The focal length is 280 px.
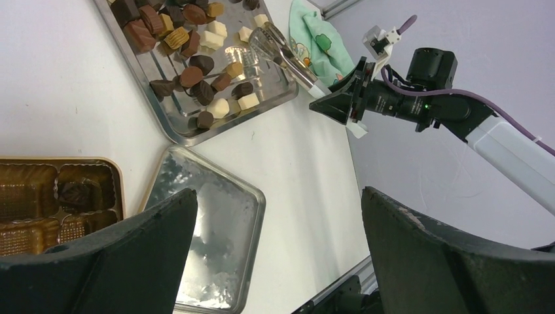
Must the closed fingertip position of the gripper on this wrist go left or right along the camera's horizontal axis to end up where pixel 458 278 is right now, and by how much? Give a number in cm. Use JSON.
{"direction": "right", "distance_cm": 4.5}

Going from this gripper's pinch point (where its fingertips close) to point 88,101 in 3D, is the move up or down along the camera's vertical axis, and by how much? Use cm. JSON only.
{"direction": "up", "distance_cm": 8.0}

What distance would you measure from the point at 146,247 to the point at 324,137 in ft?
2.004

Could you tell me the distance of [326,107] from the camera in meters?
0.530

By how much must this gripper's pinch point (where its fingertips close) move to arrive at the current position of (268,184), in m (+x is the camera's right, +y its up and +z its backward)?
(-0.021, -0.028, -0.345)

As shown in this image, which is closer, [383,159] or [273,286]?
[273,286]

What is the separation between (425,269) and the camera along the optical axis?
0.083 meters

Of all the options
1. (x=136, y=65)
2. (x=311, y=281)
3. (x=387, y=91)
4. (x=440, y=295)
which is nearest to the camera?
(x=440, y=295)

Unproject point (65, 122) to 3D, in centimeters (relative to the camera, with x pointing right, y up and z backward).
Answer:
(-21.9, 3.7, -28.3)

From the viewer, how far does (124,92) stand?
336mm

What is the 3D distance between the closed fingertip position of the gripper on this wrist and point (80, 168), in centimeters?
20.0

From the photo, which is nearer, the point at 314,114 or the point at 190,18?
the point at 190,18

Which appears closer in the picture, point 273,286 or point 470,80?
point 273,286

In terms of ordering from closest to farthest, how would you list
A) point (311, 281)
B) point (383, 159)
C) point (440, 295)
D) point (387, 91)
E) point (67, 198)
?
point (440, 295)
point (67, 198)
point (387, 91)
point (311, 281)
point (383, 159)

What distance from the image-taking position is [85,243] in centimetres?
7.8

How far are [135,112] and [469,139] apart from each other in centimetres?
46.7

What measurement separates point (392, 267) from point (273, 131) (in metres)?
0.442

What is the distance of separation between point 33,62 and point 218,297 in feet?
1.097

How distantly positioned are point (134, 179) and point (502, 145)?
1.598ft

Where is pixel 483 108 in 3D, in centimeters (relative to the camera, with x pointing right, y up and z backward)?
(29.4, 7.3, -40.8)

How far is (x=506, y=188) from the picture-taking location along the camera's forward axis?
2.080ft

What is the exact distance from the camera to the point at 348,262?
0.641 m

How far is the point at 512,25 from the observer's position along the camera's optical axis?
0.618 metres

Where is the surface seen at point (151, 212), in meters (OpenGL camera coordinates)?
(-0.049, -0.021, -0.107)

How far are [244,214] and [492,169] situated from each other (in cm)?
59.0

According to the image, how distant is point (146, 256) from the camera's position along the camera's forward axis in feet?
0.305

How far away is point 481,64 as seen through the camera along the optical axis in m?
0.656
